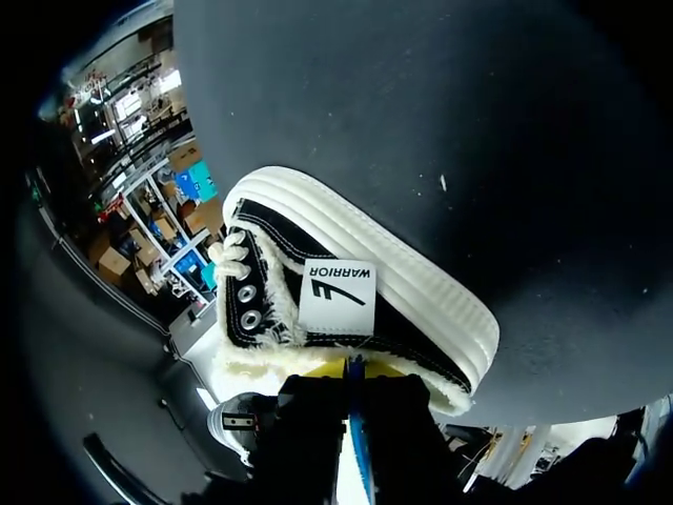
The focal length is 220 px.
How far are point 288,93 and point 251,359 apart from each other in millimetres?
150

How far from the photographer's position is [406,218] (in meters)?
0.11

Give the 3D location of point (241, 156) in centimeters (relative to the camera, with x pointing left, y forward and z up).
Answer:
(12.5, 20.7, 12.8)

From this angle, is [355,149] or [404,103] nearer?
[404,103]

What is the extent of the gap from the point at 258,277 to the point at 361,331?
68mm

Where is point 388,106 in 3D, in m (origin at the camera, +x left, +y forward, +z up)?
(-0.016, 0.073, 0.067)

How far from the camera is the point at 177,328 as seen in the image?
3179 mm

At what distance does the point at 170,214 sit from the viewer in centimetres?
187.3

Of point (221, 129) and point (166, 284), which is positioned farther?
point (166, 284)

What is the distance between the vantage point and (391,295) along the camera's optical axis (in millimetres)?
105

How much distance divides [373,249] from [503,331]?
0.09 m

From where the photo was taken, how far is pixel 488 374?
0.14m

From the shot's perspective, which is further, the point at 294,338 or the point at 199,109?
the point at 199,109

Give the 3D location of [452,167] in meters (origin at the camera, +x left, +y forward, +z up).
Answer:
(-0.040, 0.074, 0.040)

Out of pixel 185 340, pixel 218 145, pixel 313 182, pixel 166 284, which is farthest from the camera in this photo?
pixel 185 340

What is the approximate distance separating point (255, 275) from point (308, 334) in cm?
5.2

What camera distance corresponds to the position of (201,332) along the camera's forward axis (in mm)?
3199

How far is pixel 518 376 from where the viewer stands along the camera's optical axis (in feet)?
0.38

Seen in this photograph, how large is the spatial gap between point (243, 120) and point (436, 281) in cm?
20.8

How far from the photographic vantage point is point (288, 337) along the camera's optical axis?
9.7 cm

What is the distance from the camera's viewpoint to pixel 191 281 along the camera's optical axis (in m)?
2.87

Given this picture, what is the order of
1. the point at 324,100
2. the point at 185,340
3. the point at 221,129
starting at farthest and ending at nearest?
the point at 185,340 > the point at 221,129 > the point at 324,100

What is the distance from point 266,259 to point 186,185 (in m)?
1.55
